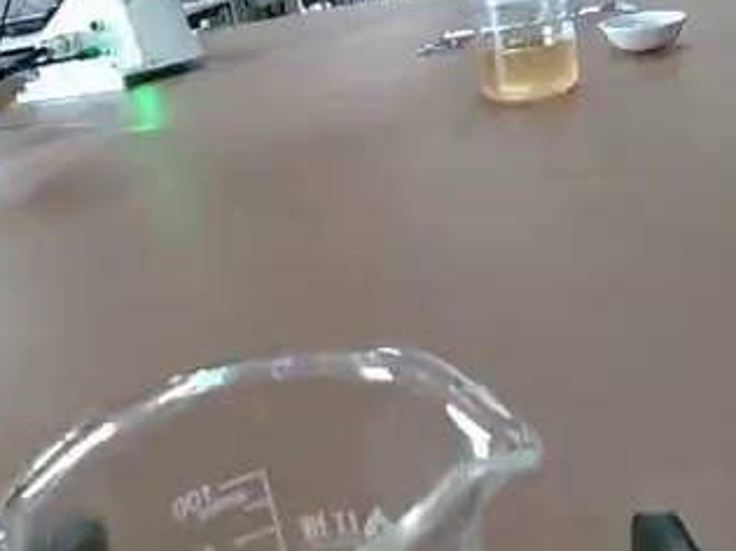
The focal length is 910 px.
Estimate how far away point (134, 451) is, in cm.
14.0
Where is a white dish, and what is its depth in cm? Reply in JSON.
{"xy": [636, 33], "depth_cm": 70.5}
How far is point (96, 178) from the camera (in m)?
0.62
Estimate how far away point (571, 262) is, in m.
0.34
